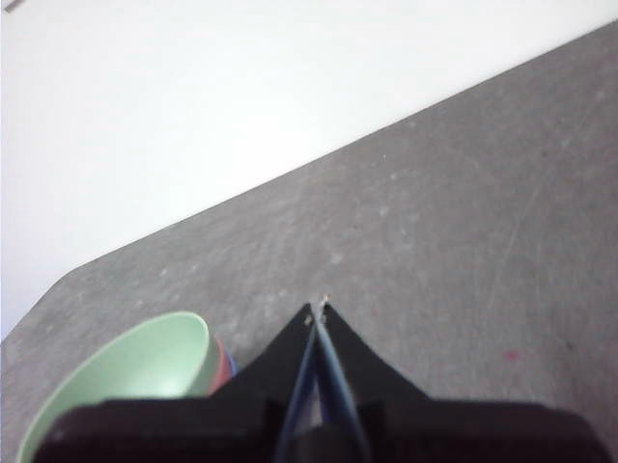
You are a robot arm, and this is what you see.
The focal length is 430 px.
Input: Which ways, and how much each, should the gripper shift so its fingertips land on the point located at column 219, row 368?
Output: 6.9 cm to the left, 13.4 cm down and 14.1 cm forward
Input: If I want the jaws centered on the green bowl located at column 126, row 381 vertically in the wrist view, how far up or down do I go?
Output: 19.3 cm down
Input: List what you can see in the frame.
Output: A pale green bowl with some red and blue beside it, a dark gripper, a grey-brown surface and a white background.
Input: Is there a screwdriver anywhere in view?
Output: No, none visible.
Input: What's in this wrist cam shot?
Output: A dark gripper points toward a speckled grey-brown surface, with a pale green bowl-like item at the lower left and a white area behind.
